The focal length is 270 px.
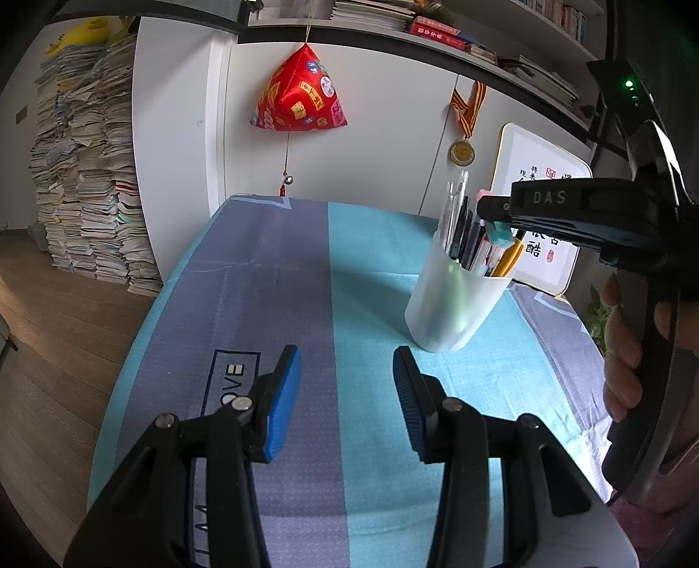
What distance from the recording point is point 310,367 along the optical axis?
8.03 inches

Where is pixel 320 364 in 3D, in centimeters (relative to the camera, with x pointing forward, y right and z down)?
(20.7, -2.5, 6.3)

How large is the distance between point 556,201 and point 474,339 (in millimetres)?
202

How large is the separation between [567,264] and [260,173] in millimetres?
675

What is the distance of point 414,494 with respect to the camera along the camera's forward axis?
13.5 centimetres

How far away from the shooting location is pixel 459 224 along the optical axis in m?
0.216

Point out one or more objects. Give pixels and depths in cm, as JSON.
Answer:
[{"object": "white pen cup", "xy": [455, 306], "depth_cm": 19.8}, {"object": "pens", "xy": [460, 230], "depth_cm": 21.7}]

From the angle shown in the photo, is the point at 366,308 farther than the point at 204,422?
Yes

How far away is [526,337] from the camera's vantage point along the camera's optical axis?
270mm

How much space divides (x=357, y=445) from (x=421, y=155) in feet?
2.003

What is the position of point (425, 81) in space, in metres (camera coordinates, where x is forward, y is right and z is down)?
(0.450, 0.164, -0.453)

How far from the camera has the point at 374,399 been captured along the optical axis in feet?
0.629

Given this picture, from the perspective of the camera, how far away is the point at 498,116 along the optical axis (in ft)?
1.610

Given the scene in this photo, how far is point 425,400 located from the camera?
0.260 ft

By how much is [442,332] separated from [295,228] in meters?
0.236

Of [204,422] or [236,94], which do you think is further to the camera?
[236,94]

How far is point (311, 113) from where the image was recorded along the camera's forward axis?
41.8 cm

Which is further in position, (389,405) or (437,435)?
(389,405)
